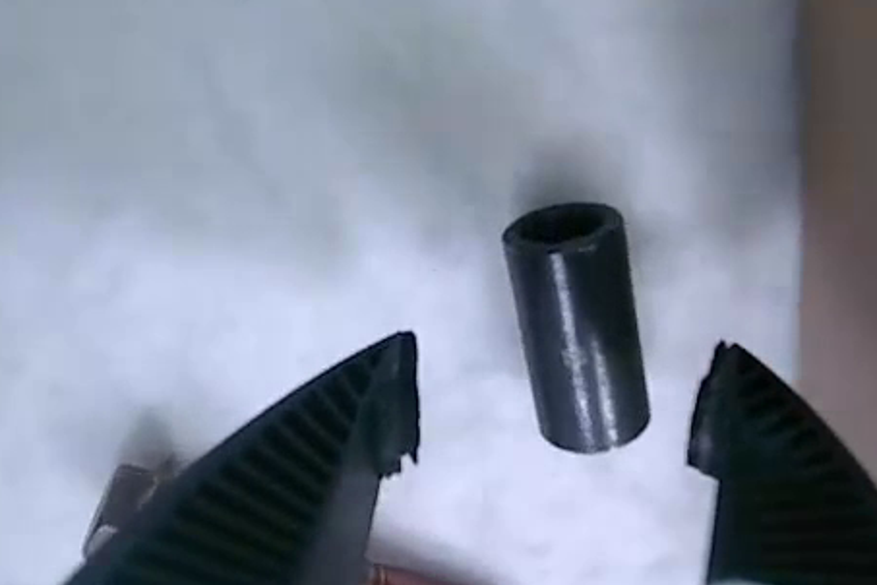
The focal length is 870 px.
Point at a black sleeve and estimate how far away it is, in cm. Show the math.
Location: (572, 326)
Edges: (557, 204), (605, 451)
Size in pixels = sqrt((605 - 557)**2 + (451 - 204)**2) = 252 px
True size ~ 3.7 cm
Distance = focal length * true size / size in pixels = 870 * 3.7 / 252 = 12.8 cm
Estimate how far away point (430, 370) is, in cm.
14.4
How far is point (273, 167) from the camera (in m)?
0.129
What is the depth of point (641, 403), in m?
0.130
